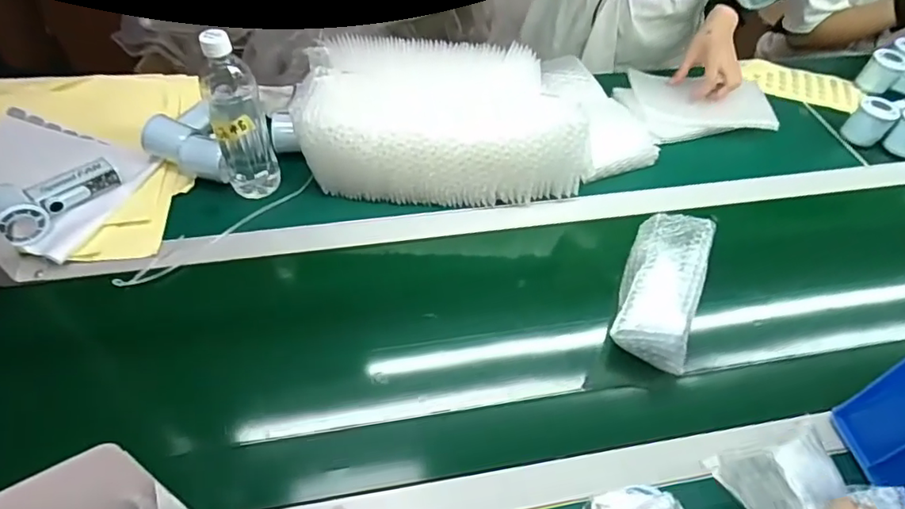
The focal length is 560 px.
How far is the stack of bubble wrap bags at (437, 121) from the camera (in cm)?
77.8
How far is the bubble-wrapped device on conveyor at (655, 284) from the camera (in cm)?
64.9
